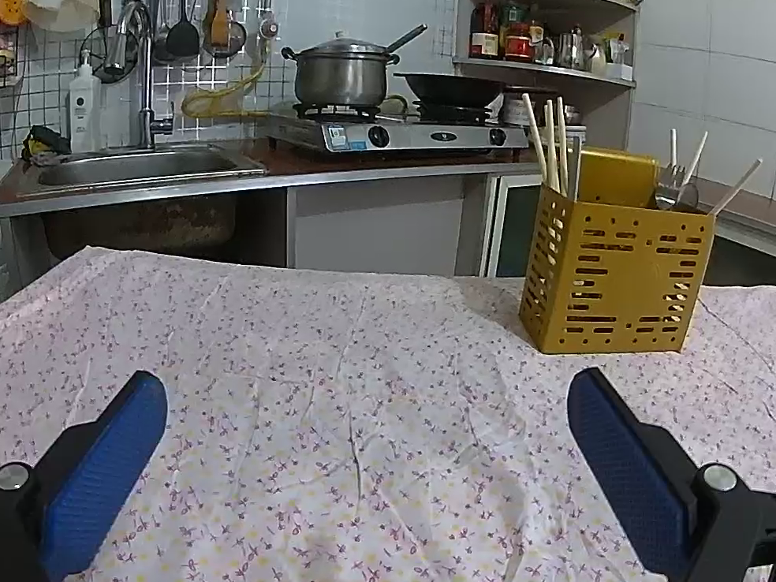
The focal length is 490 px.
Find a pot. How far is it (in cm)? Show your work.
Position in the image: (340, 72)
Edges: (354, 39), (361, 108)
Apparent size = √((361 - 354)² + (108 - 39)²) = 69 px
Actual size ≈ 17.7 cm
Depth = focal length × actual size / apparent size = 490 × 17.7 / 69 = 125.7 cm
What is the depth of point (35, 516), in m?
0.05
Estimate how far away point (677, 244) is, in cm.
34.6
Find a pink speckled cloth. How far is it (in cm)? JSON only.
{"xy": [366, 539], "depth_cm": 19.9}
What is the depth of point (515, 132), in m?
1.39
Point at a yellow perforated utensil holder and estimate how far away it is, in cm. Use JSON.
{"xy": [611, 275], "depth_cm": 35.5}
